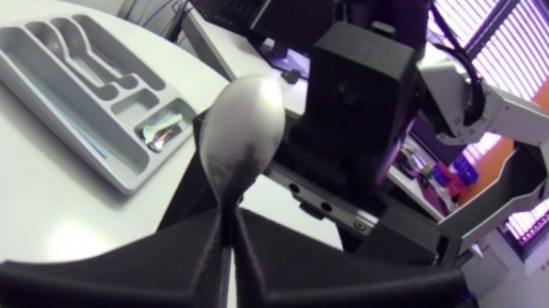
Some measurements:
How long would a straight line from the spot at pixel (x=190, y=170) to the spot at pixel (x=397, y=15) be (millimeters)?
133mm
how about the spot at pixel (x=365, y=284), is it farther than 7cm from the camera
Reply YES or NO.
NO
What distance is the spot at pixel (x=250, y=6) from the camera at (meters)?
1.306m
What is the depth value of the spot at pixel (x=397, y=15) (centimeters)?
15.6cm
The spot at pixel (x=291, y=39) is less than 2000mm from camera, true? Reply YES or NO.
YES
